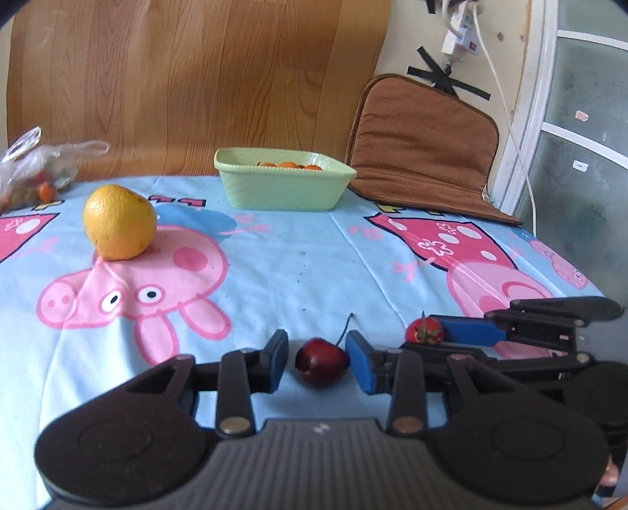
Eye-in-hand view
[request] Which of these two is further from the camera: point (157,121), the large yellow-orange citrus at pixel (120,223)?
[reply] point (157,121)
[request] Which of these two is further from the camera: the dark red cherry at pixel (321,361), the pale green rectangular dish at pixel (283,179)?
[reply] pale green rectangular dish
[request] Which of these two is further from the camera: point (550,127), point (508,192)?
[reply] point (508,192)
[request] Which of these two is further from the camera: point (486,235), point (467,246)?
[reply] point (486,235)
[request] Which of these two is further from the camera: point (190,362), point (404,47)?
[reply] point (404,47)
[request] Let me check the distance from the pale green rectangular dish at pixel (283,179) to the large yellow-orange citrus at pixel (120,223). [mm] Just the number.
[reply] 182
